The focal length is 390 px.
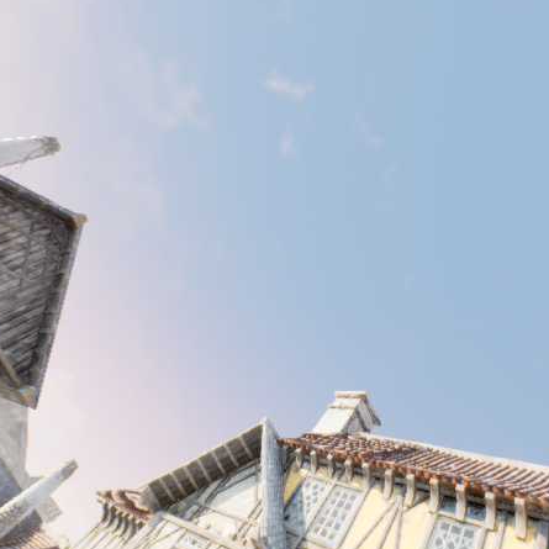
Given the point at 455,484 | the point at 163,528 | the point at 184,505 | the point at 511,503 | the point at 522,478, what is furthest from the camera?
the point at 184,505

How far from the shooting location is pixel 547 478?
9.36 meters

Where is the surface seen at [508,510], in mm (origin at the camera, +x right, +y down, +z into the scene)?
(4337, 4359, 7333)

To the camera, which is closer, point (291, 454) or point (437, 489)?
point (437, 489)

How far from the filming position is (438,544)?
7295mm

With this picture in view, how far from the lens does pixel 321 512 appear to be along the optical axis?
8899 mm

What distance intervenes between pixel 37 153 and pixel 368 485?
15.9m

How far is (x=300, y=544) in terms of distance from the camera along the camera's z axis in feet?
27.4

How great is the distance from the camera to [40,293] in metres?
9.87

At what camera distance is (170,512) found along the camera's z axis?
10.6 meters

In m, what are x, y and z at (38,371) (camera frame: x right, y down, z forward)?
(-5.42, 2.24, 9.14)

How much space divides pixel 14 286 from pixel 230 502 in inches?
295

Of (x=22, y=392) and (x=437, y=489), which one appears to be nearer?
(x=437, y=489)

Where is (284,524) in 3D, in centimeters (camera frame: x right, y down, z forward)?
(22, 553, 878)

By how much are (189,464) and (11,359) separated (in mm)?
5261

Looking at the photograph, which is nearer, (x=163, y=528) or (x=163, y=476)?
(x=163, y=528)

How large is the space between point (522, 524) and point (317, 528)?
12.9ft

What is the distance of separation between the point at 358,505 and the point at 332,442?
2.98m

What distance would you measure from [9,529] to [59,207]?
16024 mm

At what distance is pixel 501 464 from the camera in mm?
10544

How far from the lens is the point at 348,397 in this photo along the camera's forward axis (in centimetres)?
1549

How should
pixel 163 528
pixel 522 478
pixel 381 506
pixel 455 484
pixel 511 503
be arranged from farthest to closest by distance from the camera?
1. pixel 163 528
2. pixel 522 478
3. pixel 381 506
4. pixel 455 484
5. pixel 511 503

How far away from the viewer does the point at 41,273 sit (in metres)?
9.97
